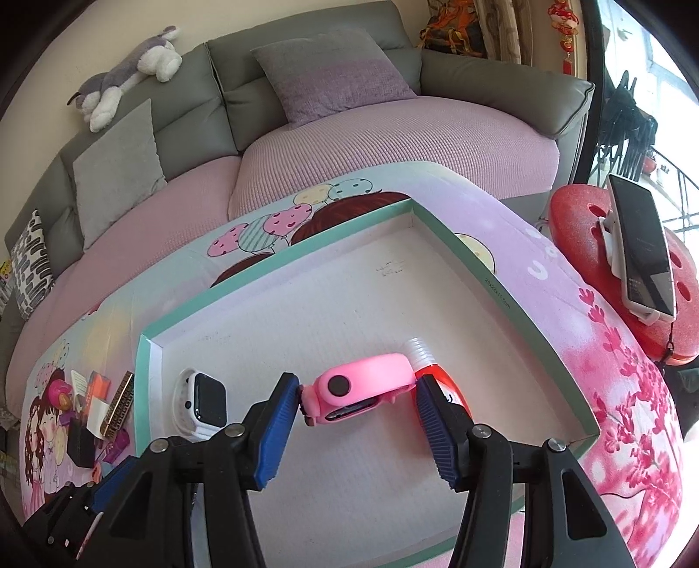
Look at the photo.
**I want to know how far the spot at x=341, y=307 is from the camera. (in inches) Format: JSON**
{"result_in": 8}

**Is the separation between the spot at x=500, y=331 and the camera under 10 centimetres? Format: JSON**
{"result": false}

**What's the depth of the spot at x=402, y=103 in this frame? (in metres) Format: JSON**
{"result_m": 0.59}

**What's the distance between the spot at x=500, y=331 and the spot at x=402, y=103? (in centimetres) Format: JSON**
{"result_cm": 73}

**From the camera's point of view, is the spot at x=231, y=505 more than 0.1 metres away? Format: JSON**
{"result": false}

